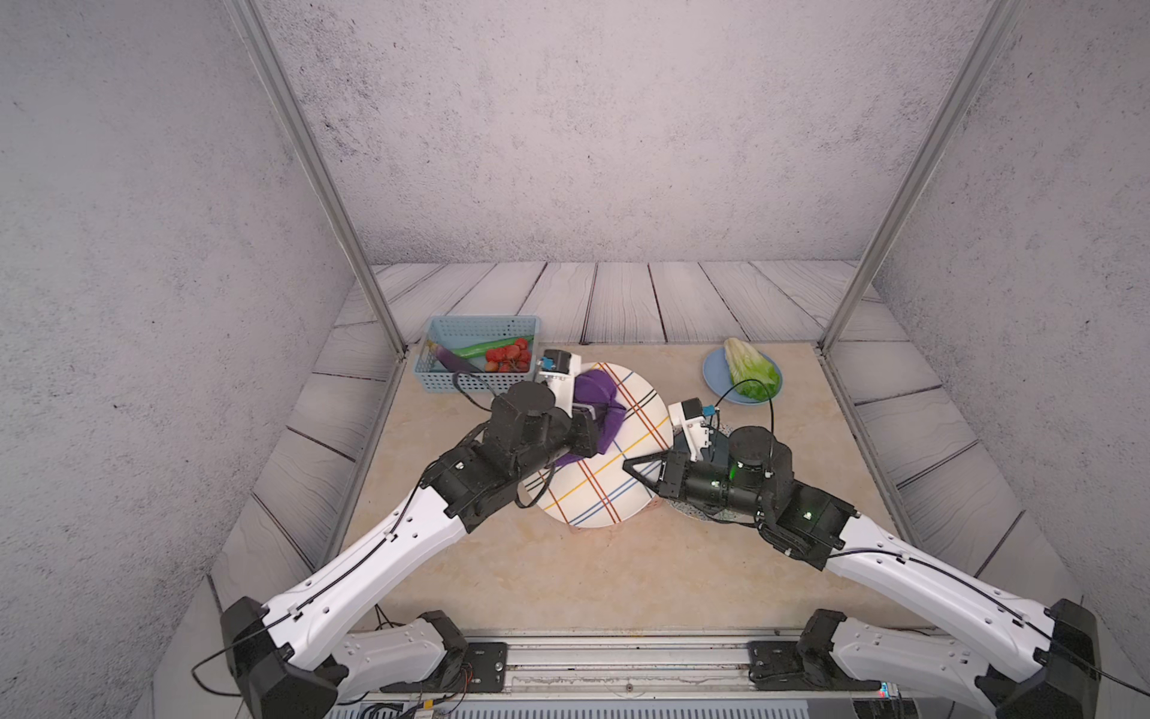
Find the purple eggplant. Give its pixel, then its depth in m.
(453, 363), 1.172 m
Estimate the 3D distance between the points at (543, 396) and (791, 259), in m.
0.82
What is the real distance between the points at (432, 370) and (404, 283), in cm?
22.7
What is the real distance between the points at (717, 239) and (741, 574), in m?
0.71
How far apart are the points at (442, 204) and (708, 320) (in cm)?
71.7
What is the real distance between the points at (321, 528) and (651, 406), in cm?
73.3
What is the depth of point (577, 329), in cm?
124.0
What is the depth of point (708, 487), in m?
0.59
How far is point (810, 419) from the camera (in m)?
1.08
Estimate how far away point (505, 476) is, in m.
0.52
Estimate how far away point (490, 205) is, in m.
0.98
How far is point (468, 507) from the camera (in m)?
0.47
